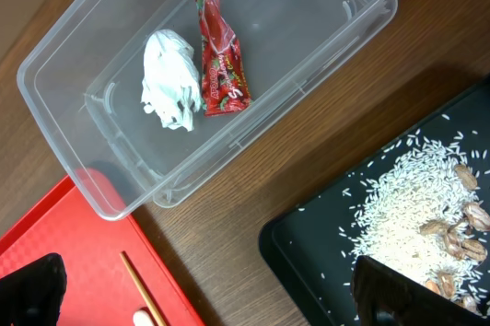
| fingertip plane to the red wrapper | 23.9 cm |
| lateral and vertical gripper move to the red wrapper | 1.7 cm to the right; 0.3 cm up |
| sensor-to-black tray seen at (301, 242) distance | 30.5 cm |
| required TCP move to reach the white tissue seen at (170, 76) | 4.2 cm to the left; 1.9 cm up; 25.4 cm forward |
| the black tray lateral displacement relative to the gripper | 9.4 cm to the right |
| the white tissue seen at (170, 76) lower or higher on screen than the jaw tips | higher |
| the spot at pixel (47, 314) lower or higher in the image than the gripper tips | lower |
